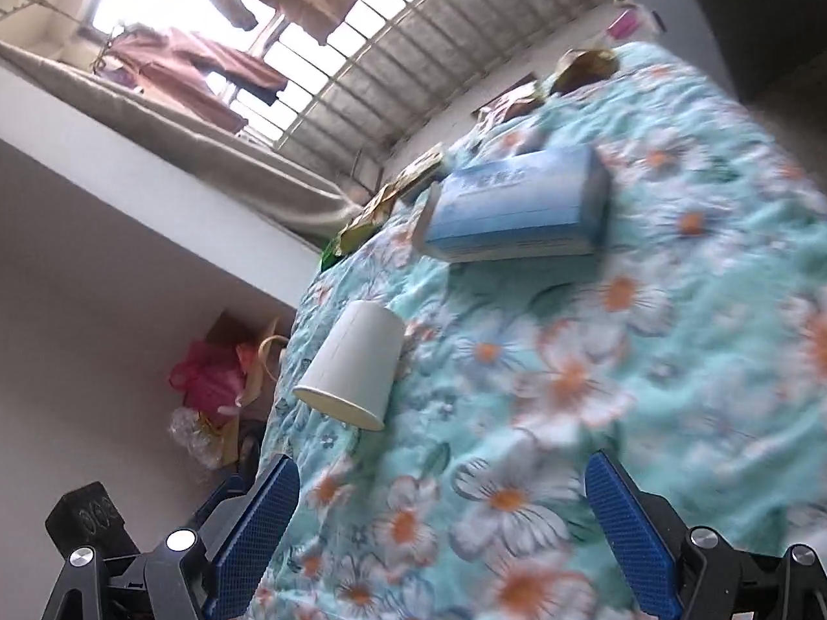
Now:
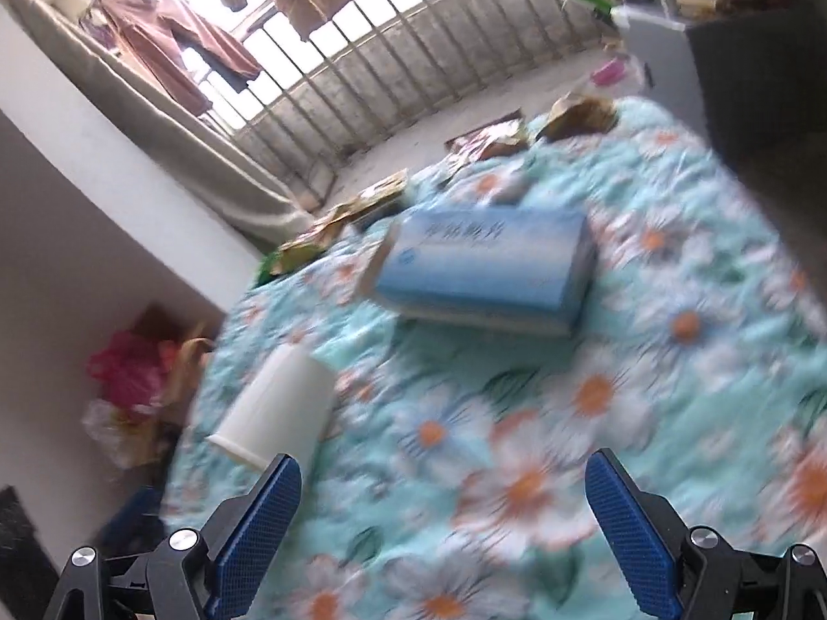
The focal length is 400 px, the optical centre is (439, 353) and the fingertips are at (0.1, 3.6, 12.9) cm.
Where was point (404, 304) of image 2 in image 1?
[452, 251]
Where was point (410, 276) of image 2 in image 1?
[452, 225]
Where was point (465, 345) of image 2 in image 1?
[507, 275]
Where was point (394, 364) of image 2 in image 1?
[451, 304]
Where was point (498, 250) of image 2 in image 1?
[522, 188]
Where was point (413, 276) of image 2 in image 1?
[455, 224]
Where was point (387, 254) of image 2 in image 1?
[432, 212]
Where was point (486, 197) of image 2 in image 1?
[511, 151]
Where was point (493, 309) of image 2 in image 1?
[524, 237]
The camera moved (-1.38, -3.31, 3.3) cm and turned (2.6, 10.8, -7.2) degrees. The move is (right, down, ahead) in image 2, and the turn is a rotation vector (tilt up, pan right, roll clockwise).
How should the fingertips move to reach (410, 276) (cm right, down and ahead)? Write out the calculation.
In image 1: (452, 225)
Lens distortion: too large to triangulate
Depth ≈ 25.3 cm
Right of the camera = (x - centre x) · depth / focal length = (410 - 439) · 25.3 / 400 = -1.8 cm
Down from the camera = (y - centre y) · depth / focal length = (276 - 353) · 25.3 / 400 = -4.9 cm
Offset = (right, down, depth) - fingertips = (-1.8, -4.9, 25.3) - (0.1, 3.6, 12.9) = (-1.9, -8.5, 12.4) cm
Is that point where the fingertips would close? no
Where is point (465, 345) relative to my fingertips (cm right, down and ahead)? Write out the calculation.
In image 1: (507, 275)
Lens distortion: small
With the camera's turn undone = (507, 275) rotated by (-2.6, -10.8, 7.2) degrees = (439, 299)
Parallax in y = 299 - 345 = -46 px
Pixels from centre = 299 - 353 = -54 px
Depth = (focal length · move down - pixels from centre · move ahead) / parallax = (400 · (-3.31) - (-54) · 3.3) / (-46) = (-1324 - (-178.2)) / (-46) = -1145.8 / (-46) = 24.9 cm
Right of the camera = (x - centre x) · depth / focal length = (465 - 439) · 24.9 / 400 = 1.6 cm
Down from the camera = (y - centre y) · depth / focal length = (345 - 353) · 24.9 / 400 = -0.5 cm
Offset = (right, down, depth) - fingertips = (1.6, -0.5, 24.9) - (0.1, 3.6, 12.9) = (1.5, -4.1, 12.0) cm
Is that point where the fingertips would close? no
